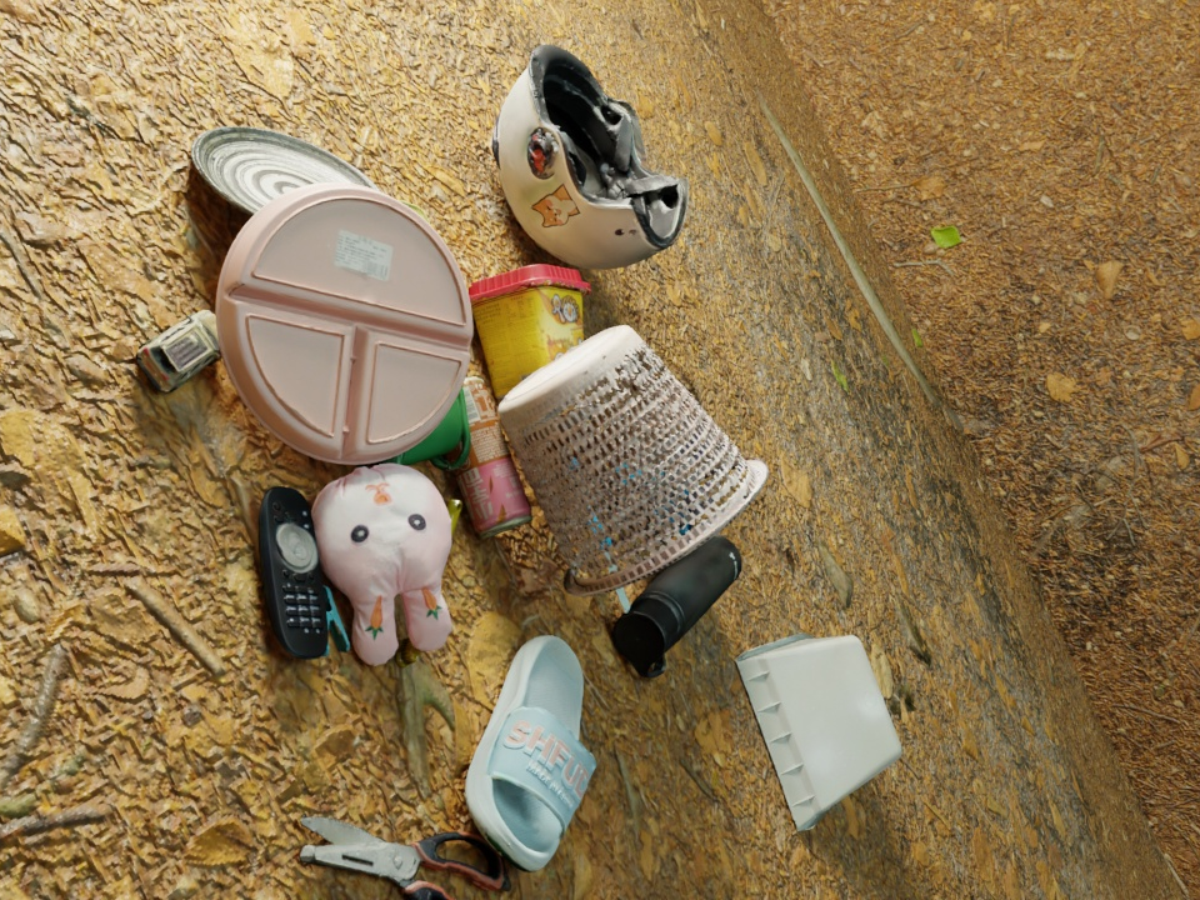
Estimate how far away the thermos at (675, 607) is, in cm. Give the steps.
Edges: (727, 538), (628, 663)
Physical size parallel to the image plane ≈ 18.0 cm
Size in the image = √((727 - 628)² + (663 - 538)²) = 159 px
Focal length ≈ 1150 px
Distance = focal length × physical size / size in the image = 1150 × 18.0 / 159 = 130.2 cm
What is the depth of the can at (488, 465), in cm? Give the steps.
Edges: (464, 380), (514, 528)
Physical size parallel to the image plane ≈ 14.9 cm
Size in the image = √((514 - 464)² + (528 - 380)²) = 156 px
Distance = focal length × physical size / size in the image = 1150 × 14.9 / 156 = 109.8 cm
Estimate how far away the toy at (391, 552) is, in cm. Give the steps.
Edges: (382, 463), (382, 664)
Physical size parallel to the image plane ≈ 16.3 cm
Size in the image = 664 - 463 = 201 px
Distance = focal length × physical size / size in the image = 1150 × 16.3 / 201 = 93.3 cm
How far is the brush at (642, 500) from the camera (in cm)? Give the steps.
Edges: (598, 510), (698, 510)
Physical size parallel to the image plane ≈ 11.4 cm
Size in the image = 698 - 598 = 100 px
Distance = focal length × physical size / size in the image = 1150 × 11.4 / 100 = 131.1 cm
